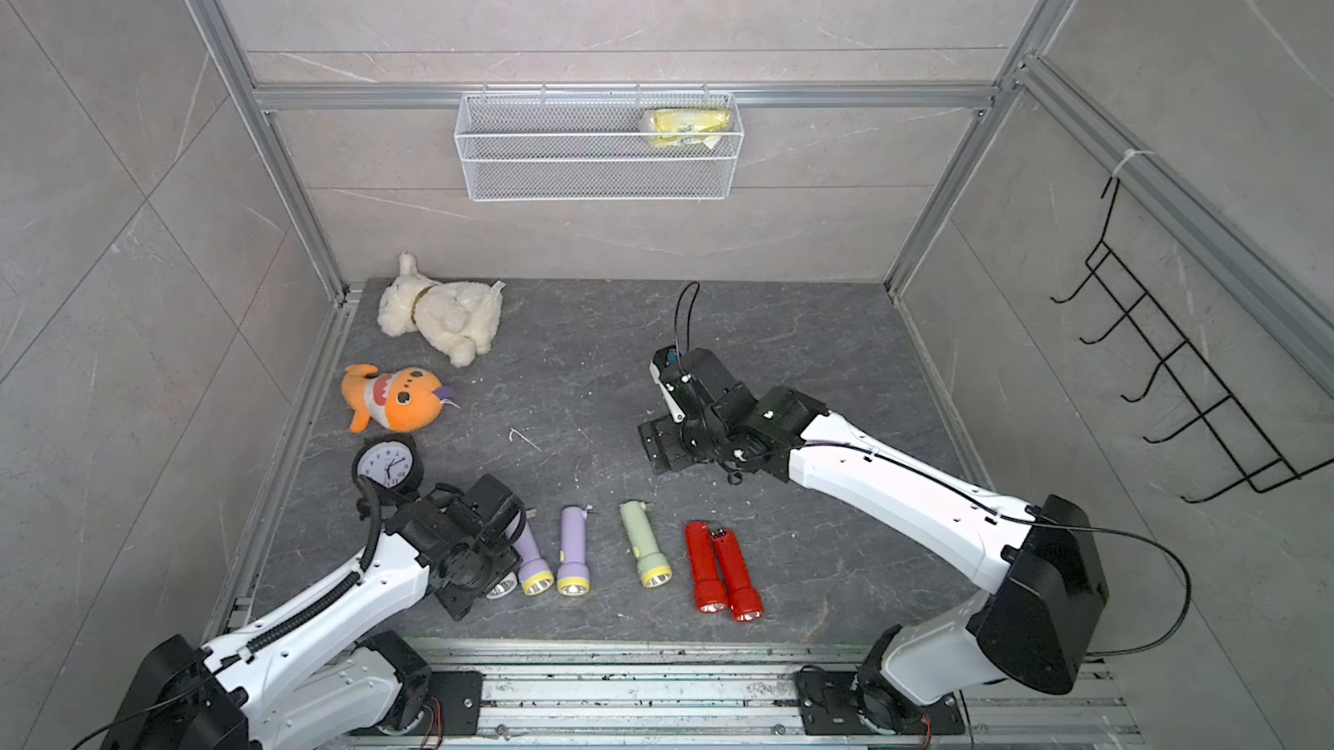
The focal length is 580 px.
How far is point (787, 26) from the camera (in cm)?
86.8
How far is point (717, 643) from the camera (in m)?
0.803
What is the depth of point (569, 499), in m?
0.933
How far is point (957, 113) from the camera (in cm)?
98.2
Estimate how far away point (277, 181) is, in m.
1.033
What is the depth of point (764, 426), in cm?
55.9
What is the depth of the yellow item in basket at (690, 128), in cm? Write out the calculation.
Real size: about 10.9 cm
Edge pixels: (653, 128), (726, 128)
Size in pixels = 726 - 653 = 73 px
Distance from the camera = focal length * real size / size in pixels = 580 * 10.9 / 73 = 86.6 cm
